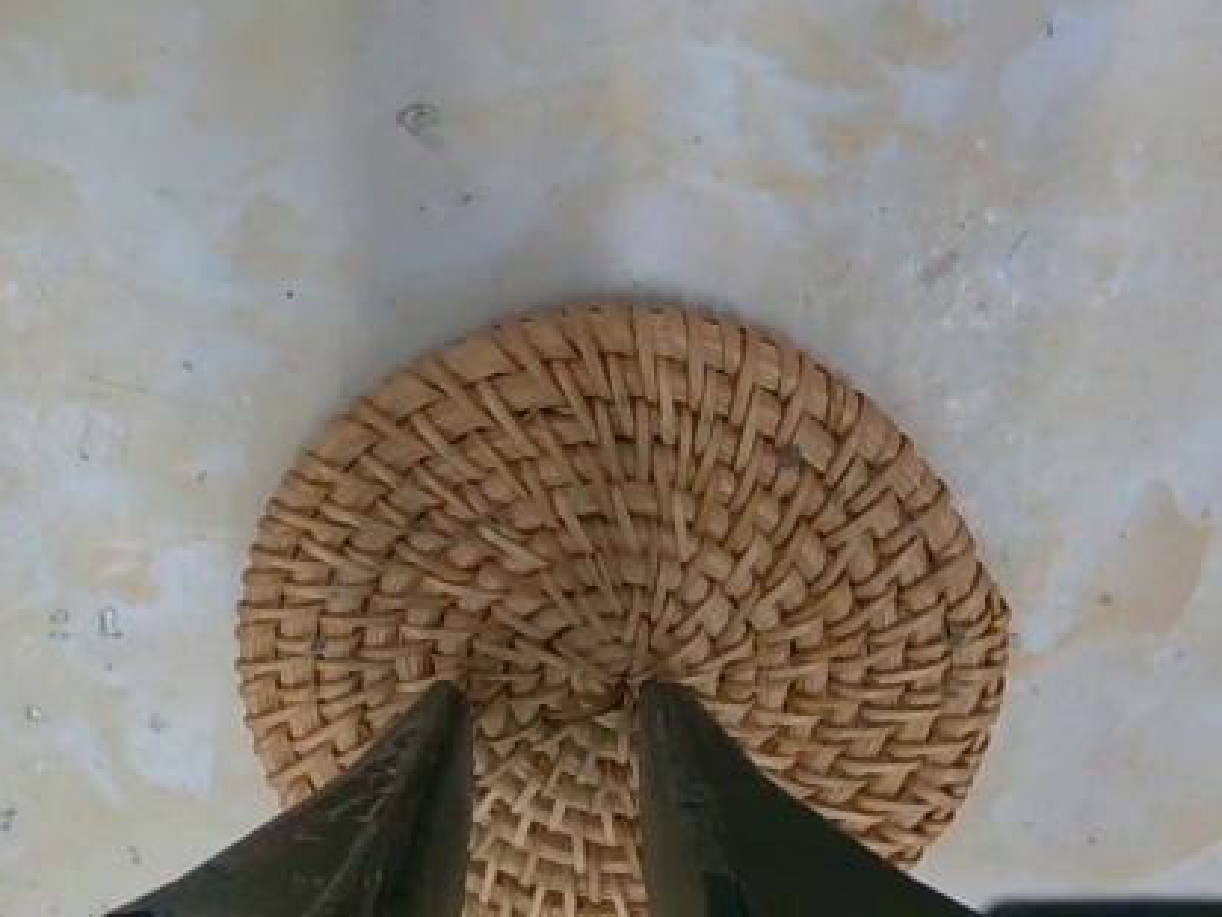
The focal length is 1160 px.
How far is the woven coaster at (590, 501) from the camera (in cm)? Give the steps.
Physical span ≈ 9.5 cm
Opposite edges: (283, 789), (940, 483)
Apparent span = √((940 − 283)² + (789 − 483)²) = 725 px
Distance from the camera = focal length × physical span ÷ apparent span = 1160 × 9.5 ÷ 725 = 15.2 cm
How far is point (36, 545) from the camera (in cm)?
15.2
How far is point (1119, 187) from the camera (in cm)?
13.4
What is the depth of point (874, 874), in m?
0.087
